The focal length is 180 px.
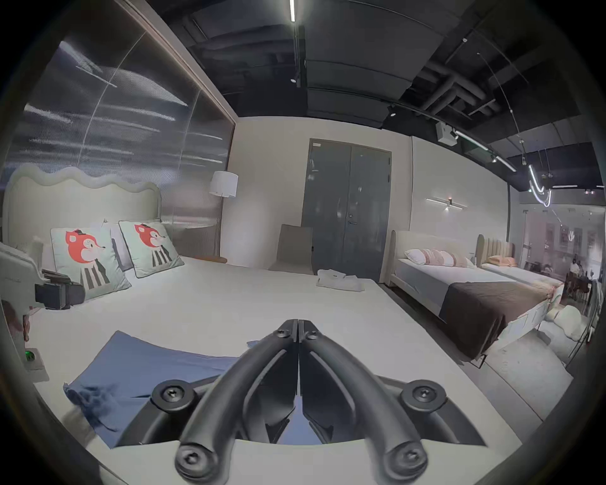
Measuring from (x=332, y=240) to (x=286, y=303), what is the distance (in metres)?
2.181

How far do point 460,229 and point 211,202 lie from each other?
4.633 meters

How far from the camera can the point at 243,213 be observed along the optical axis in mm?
2809

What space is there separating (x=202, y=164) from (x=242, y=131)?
1.163 meters

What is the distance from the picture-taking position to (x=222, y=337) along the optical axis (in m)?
0.491

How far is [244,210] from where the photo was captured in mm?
2806

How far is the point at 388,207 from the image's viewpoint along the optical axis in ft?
9.196

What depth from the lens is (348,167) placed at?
2748mm

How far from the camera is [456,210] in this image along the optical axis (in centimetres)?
271.3

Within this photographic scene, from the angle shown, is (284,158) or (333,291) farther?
(284,158)

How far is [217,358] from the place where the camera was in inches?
15.32

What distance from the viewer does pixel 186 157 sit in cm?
171.1

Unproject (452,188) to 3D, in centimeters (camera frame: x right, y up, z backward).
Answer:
(299.7, 109.4, -267.5)

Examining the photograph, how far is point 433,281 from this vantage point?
161.8 centimetres

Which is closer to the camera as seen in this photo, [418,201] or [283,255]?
[283,255]

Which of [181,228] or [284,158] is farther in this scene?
[284,158]

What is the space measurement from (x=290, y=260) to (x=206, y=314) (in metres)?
1.402

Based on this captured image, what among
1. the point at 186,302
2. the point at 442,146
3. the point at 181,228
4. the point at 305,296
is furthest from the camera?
the point at 442,146

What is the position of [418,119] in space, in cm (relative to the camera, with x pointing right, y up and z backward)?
(235.7, 253.4, -257.5)

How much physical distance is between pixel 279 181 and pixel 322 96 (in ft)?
4.980

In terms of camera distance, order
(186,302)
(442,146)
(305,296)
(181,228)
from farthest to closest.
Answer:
(442,146)
(181,228)
(305,296)
(186,302)

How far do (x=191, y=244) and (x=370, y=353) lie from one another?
2.360 metres

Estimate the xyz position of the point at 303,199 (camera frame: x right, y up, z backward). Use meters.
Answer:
(0.007, 0.711, -2.814)
